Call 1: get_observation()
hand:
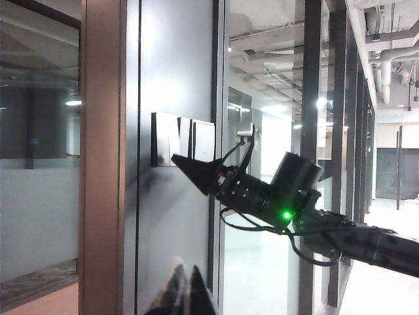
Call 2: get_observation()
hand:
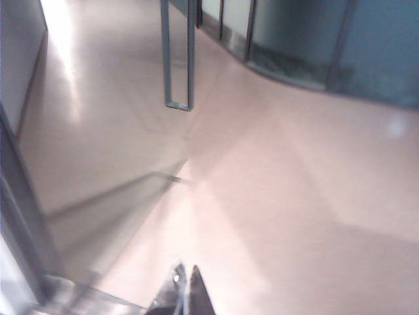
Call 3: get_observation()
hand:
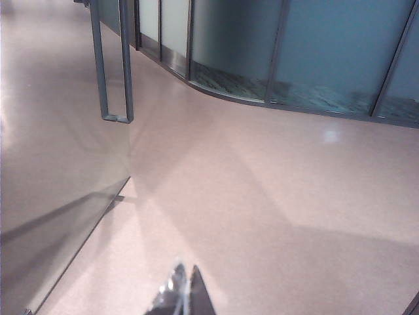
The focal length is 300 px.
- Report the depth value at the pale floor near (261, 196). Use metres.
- 1.62m.
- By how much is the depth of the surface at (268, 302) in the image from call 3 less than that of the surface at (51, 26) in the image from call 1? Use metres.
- 1.75m.
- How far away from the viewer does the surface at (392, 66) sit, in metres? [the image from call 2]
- 2.45m.
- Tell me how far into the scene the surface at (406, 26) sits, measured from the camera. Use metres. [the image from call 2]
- 2.26m.
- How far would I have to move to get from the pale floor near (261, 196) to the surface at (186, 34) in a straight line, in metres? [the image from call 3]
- 2.02m.
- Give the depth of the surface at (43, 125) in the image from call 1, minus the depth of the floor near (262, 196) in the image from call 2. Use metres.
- 1.26m.
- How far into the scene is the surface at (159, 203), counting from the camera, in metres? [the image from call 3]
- 1.48m.
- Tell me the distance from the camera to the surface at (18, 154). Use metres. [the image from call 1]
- 2.62m.
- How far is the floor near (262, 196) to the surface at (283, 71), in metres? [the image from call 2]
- 1.69m.
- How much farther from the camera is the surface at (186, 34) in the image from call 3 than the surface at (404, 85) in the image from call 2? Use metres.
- 0.44m.
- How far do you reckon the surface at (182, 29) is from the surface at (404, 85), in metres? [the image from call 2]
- 2.14m.
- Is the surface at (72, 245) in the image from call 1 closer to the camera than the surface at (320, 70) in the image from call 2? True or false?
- False.
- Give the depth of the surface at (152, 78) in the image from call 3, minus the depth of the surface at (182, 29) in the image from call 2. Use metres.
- 1.97m.
